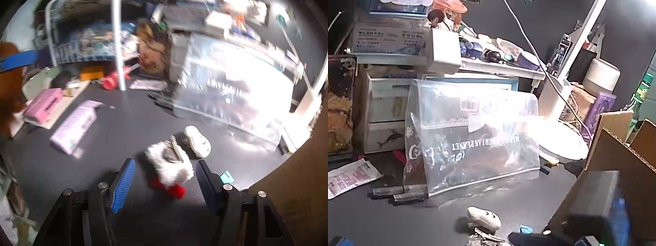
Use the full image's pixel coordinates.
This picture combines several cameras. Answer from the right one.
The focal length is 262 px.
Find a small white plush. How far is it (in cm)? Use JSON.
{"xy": [483, 218], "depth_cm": 32.0}
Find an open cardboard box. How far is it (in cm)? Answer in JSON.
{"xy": [649, 181], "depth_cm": 21.1}
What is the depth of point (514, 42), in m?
0.591
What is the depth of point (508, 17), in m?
0.539
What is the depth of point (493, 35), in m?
0.557
